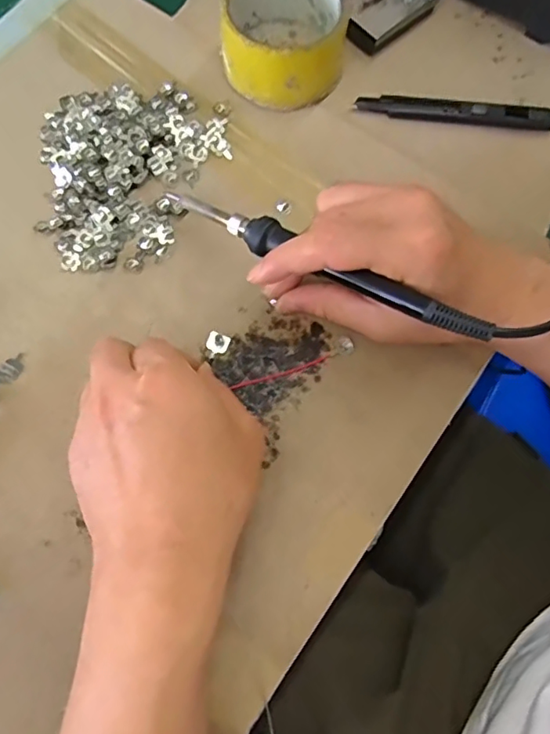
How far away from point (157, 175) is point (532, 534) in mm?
431

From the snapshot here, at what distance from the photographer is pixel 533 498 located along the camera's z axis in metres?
0.51

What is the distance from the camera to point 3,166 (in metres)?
0.37

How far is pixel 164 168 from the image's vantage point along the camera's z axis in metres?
0.38

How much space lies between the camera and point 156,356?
261mm

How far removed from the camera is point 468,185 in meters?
0.39

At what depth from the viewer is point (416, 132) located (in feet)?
1.29

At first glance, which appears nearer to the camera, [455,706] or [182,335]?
[182,335]

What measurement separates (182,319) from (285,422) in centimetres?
9.3

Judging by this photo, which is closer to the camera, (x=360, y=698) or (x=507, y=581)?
(x=360, y=698)

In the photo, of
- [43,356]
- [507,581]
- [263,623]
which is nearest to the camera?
[263,623]

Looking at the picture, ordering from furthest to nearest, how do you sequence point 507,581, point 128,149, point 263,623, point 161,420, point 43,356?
point 507,581 → point 128,149 → point 43,356 → point 263,623 → point 161,420

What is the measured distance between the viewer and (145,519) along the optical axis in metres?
0.23

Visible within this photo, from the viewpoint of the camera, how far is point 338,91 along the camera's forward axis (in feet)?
1.33

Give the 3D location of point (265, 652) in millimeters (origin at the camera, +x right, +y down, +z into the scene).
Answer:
(-5, 156, 294)

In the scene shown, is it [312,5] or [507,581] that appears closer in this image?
[312,5]

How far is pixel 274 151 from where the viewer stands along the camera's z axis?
0.39m

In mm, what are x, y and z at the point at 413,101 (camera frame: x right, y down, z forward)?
(98, -189, 403)

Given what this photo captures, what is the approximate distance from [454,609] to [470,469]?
12.2 cm

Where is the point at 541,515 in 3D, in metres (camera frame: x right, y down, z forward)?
(0.240, 0.134, 0.501)

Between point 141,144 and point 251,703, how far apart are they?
349 mm

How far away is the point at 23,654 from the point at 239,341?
8.35 inches

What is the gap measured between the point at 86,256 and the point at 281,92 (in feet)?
0.57
